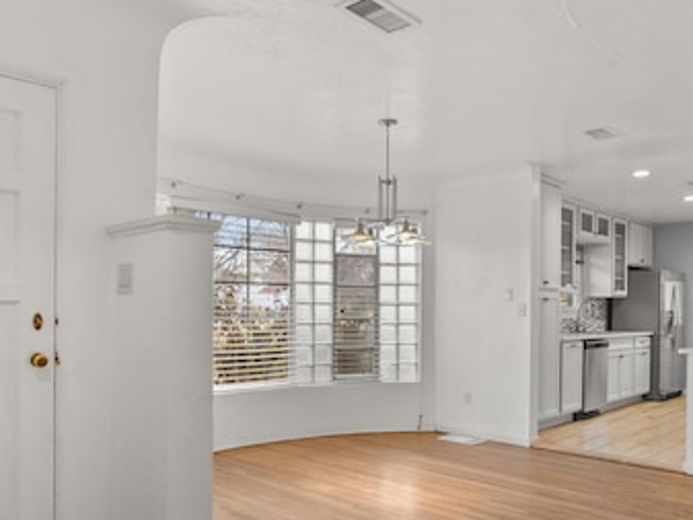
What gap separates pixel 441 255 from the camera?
6.55 meters

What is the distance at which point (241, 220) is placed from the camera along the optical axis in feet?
19.1

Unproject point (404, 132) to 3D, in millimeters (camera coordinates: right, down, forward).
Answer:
(426, -911, 4827)

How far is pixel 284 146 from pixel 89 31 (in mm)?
2472

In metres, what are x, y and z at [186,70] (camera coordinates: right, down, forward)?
(-0.88, -1.03, 3.72)

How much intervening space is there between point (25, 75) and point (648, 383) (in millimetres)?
8436

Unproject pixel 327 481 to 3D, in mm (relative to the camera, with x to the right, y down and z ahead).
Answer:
(-133, 1636, 4587)

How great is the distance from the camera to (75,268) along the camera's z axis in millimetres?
2704

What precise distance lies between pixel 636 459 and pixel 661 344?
3.96 meters

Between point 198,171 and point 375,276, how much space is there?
2.04 metres

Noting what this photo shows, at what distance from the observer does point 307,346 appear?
20.1ft

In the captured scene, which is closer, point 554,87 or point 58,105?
point 58,105

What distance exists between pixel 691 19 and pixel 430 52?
3.89 feet

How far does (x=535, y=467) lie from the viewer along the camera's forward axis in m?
4.93

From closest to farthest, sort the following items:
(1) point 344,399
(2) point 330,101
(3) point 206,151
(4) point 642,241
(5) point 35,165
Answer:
1. (5) point 35,165
2. (2) point 330,101
3. (3) point 206,151
4. (1) point 344,399
5. (4) point 642,241

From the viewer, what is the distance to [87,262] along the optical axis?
8.99ft

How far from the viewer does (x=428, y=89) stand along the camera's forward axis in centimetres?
393

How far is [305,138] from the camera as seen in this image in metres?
4.99

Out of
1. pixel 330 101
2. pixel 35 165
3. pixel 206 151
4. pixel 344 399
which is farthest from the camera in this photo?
pixel 344 399

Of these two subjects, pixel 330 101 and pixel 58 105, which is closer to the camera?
pixel 58 105

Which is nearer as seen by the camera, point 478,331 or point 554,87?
point 554,87

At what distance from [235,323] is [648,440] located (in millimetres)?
4028

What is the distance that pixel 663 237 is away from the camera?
9343 mm
